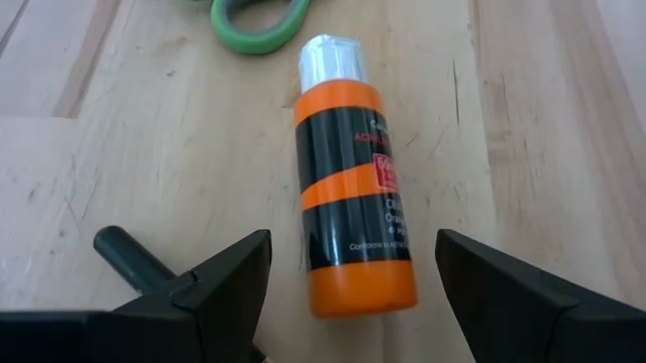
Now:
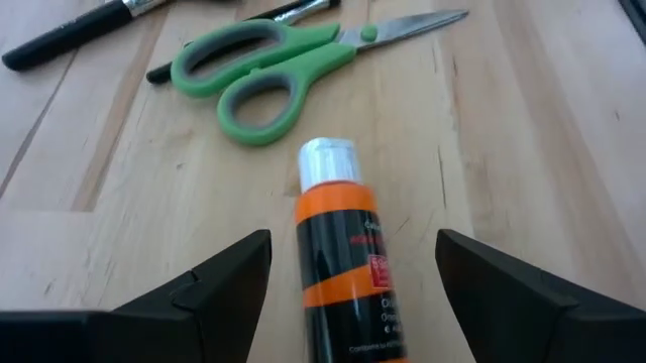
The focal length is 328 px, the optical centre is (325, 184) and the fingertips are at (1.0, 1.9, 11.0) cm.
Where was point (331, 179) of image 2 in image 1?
[335, 77]
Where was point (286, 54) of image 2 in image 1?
out of view
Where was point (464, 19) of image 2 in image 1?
out of view
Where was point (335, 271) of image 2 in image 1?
[337, 169]
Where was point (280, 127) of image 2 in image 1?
[281, 34]
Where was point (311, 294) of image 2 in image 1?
[311, 193]
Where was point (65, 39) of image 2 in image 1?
out of view
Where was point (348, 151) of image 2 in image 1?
[354, 50]
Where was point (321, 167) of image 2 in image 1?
[324, 65]
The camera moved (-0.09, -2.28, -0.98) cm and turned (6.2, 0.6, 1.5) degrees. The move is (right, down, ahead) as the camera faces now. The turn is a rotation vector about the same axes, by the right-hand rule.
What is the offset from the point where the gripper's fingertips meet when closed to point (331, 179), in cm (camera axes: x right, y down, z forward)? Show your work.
In image 1: (335, 77)
Lens distortion: small
Corrected for the turn = (335, 77) rotated by (-6.2, -0.6, -1.5) degrees = (329, 115)
Shift in y = 115 − 179 = -64 px
Pixels from centre = 115 − 184 = -69 px
Depth = (focal length × move down − pixels from centre × move ahead) / shift = (328 × (-2.28) − (-69) × (-0.98)) / (-64) = (-747.84 − 67.62) / (-64) = -815.46 / (-64) = 12.7 cm
Right of the camera = (x − centre x) × depth / focal length = (331 − 325) × 12.7 / 328 = 0.2 cm
Down from the camera = (y − centre y) × depth / focal length = (179 − 184) × 12.7 / 328 = -0.2 cm
Offset = (right, down, depth) − fingertips = (0.2, -0.2, 12.7) − (1.0, 1.9, 11.0) = (-0.8, -2.1, 1.7) cm
Is that point where the fingertips would close? no
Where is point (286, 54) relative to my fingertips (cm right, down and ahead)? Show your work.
In image 1: out of view, so can't triangulate
Estimated depth ≈ 18.4 cm
Right of the camera = (x − centre x) × depth / focal length = (286 − 325) × 18.4 / 328 = -2.2 cm
Down from the camera = (y − centre y) × depth / focal length = (54 − 184) × 18.4 / 328 = -7.3 cm
Offset = (right, down, depth) − fingertips = (-2.2, -7.3, 18.4) − (1.0, 1.9, 11.0) = (-3.2, -9.2, 7.4) cm
Is that point where the fingertips would close? no
